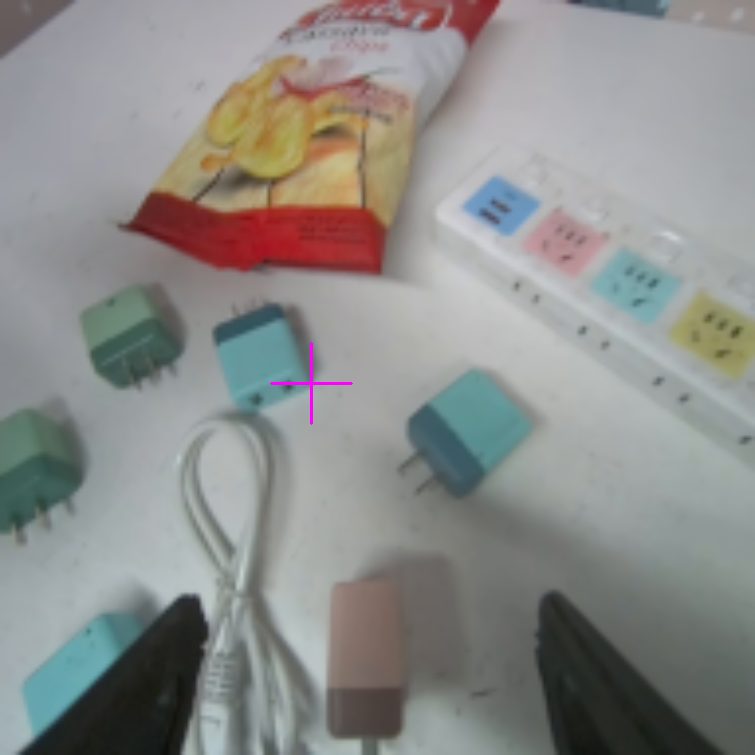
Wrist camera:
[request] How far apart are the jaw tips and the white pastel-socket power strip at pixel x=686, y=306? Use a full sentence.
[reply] The distance separating the white pastel-socket power strip at pixel x=686, y=306 from the fingertips is 21.3cm.
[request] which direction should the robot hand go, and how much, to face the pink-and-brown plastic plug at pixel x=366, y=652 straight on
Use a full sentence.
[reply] The end effector points straight at the pink-and-brown plastic plug at pixel x=366, y=652 after shifting 0.1cm to the left and 6.5cm down.
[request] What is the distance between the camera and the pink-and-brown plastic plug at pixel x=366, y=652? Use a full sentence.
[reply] The pink-and-brown plastic plug at pixel x=366, y=652 sits 15.2cm from the camera.
